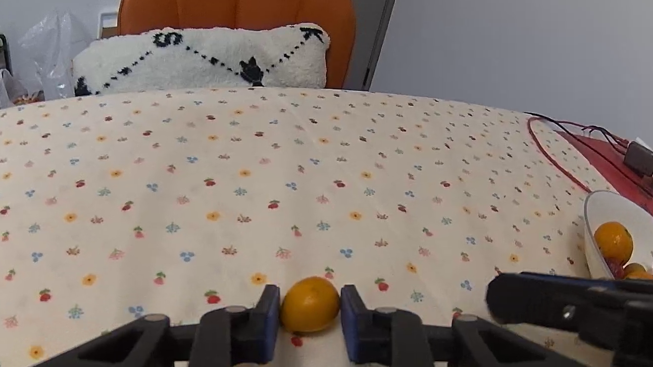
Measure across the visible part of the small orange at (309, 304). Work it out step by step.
True size: about 2.6 cm
Edges: (309, 276), (309, 334)
Size in the image = 334 - 276 = 58 px
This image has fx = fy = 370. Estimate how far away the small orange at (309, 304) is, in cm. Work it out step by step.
Depth = focal length * true size / size in the image = 370 * 2.6 / 58 = 16.6 cm
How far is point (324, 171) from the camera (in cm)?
26.0
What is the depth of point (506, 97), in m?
1.08
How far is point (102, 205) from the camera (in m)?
0.19
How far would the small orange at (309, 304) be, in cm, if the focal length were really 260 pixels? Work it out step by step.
Depth = focal length * true size / size in the image = 260 * 2.6 / 58 = 11.7 cm
